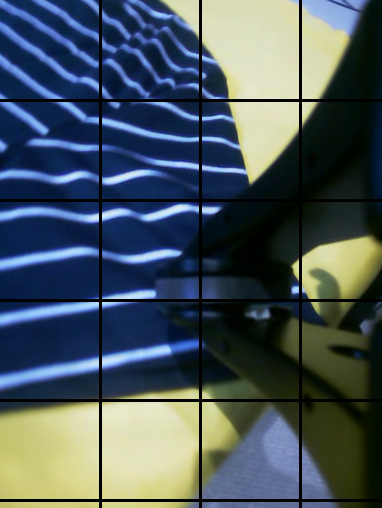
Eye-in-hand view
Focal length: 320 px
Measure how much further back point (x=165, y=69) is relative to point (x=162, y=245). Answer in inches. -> About 4.1 inches.
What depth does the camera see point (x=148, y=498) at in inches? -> About 4.0 inches.
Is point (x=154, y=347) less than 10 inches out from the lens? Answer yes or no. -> Yes.
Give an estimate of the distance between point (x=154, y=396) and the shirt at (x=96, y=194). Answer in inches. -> About 4.3 inches.
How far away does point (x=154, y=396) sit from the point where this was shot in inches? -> About 4.7 inches.
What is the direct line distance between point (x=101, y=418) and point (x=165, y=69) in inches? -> About 10.1 inches.
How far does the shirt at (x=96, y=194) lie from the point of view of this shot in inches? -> About 6.9 inches.
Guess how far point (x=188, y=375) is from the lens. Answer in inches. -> About 5.0 inches.
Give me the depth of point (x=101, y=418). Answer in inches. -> About 4.4 inches.
